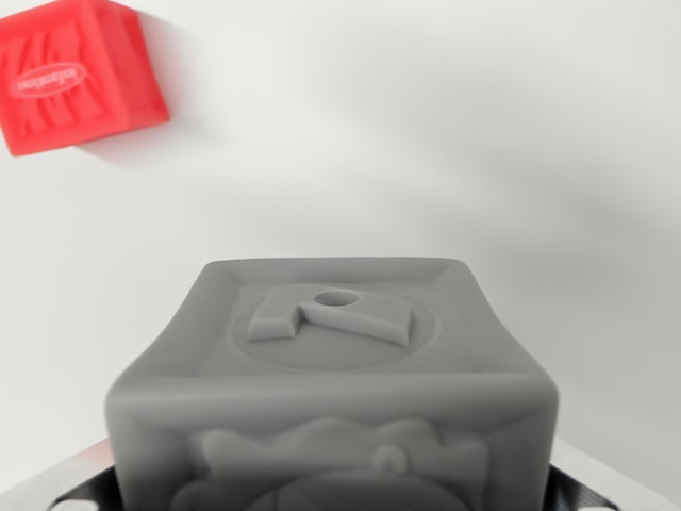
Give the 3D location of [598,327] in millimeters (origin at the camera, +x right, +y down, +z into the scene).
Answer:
(142, 40, 307)

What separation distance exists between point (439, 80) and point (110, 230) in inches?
7.49

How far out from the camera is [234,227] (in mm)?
291

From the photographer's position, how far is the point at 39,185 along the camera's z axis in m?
0.28

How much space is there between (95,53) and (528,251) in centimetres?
22.8

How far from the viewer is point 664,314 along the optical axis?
1.000 ft

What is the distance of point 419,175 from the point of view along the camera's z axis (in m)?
0.28

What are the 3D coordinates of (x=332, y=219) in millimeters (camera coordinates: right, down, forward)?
(-8, -20, 290)

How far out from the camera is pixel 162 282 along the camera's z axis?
0.30 meters

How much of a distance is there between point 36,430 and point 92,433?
1.31 inches

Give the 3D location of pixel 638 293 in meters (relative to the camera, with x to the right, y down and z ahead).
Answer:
(0.161, 0.020, 0.301)

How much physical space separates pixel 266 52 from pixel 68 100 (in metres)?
0.09

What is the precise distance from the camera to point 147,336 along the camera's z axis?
1.012ft

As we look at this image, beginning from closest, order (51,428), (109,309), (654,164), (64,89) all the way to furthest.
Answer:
(64,89)
(654,164)
(109,309)
(51,428)

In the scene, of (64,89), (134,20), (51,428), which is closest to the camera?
(64,89)

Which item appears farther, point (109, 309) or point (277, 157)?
point (109, 309)

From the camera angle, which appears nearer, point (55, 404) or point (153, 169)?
point (153, 169)

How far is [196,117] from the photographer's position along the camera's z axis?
275 mm

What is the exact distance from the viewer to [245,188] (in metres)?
0.28

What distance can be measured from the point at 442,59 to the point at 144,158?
0.16 m

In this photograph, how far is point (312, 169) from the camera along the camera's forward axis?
0.927 ft

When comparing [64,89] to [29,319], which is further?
[29,319]

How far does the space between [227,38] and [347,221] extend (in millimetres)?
109
